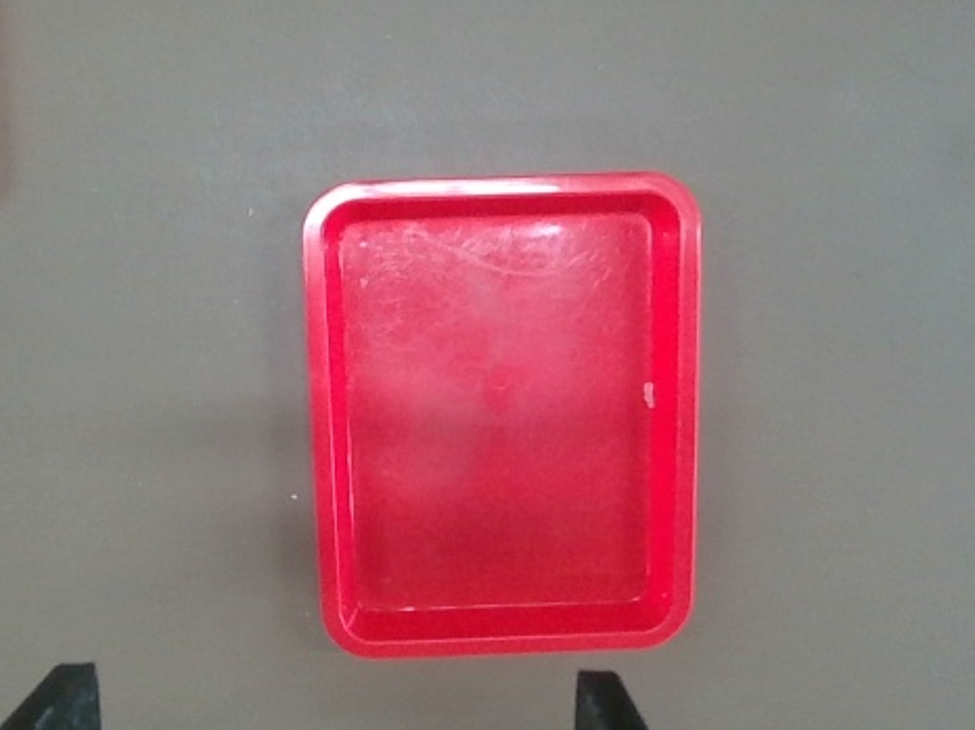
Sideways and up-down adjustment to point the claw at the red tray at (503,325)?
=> right: 89 mm; up: 59 mm
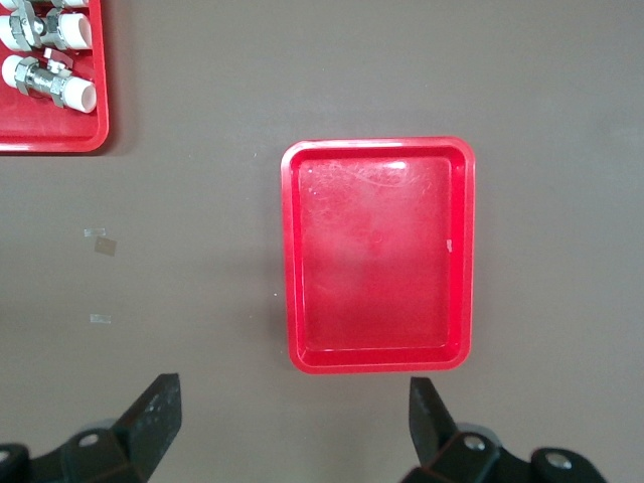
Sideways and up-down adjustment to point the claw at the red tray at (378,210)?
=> right: 94 mm; up: 59 mm
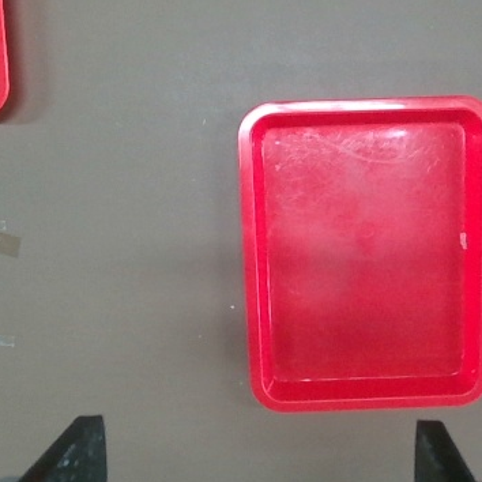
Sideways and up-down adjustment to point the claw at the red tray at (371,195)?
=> right: 92 mm; up: 59 mm
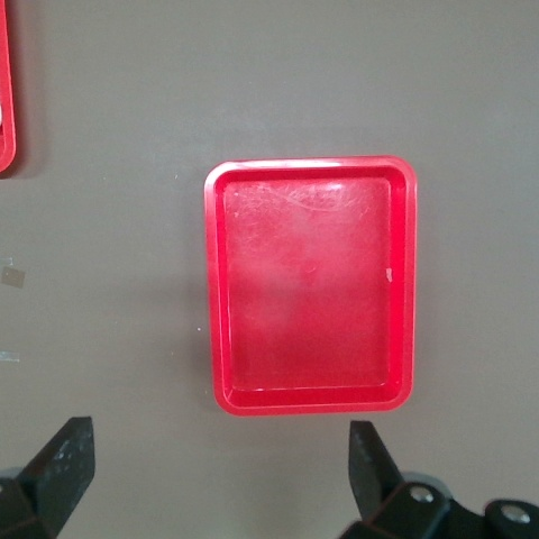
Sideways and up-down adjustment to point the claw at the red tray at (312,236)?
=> right: 92 mm; up: 57 mm
